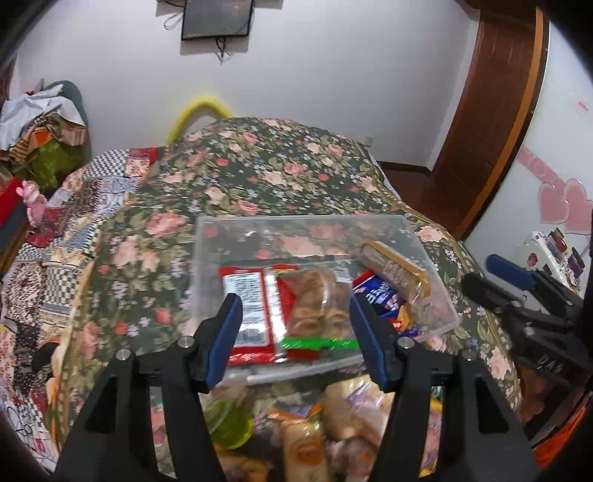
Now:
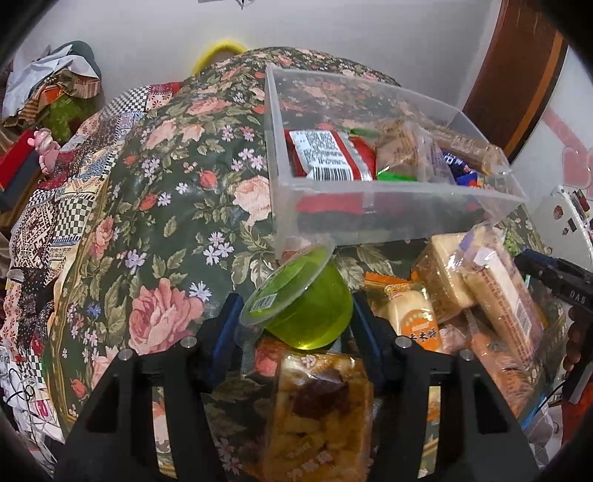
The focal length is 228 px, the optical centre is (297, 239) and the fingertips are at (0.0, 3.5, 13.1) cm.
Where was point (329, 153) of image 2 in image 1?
[250, 308]
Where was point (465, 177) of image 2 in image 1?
[386, 315]
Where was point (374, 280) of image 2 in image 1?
[277, 415]
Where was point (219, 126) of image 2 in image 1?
[170, 259]
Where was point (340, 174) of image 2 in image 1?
[254, 335]
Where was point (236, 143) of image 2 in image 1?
[184, 280]
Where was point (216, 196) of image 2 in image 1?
[169, 332]
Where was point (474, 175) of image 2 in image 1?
[395, 312]
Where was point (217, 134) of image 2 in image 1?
[168, 268]
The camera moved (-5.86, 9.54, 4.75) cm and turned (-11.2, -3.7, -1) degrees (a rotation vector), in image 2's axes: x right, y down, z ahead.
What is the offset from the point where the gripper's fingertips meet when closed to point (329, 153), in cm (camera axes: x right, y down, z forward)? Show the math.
In image 1: (250, 308)
Lens distortion: too large to triangulate
Depth by eye ≈ 17.7 cm
Right of the camera ≈ 2.6 cm
Down from the camera ≈ -7.0 cm
From the fingertips = (right, down, depth) - fingertips = (2.6, -7.0, 17.7) - (0.0, 3.5, 13.1) = (2.6, -10.5, 4.6) cm
Between the fingers? no
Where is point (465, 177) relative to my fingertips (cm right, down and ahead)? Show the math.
In image 1: (386, 315)
Lens distortion: too large to triangulate
Depth by eye ≈ 16.6 cm
Right of the camera ≈ 15.8 cm
Down from the camera ≈ -5.8 cm
From the fingertips = (right, down, depth) - fingertips = (15.8, -5.8, 16.6) - (0.0, 3.5, 13.1) = (15.8, -9.3, 3.5) cm
Between the fingers? no
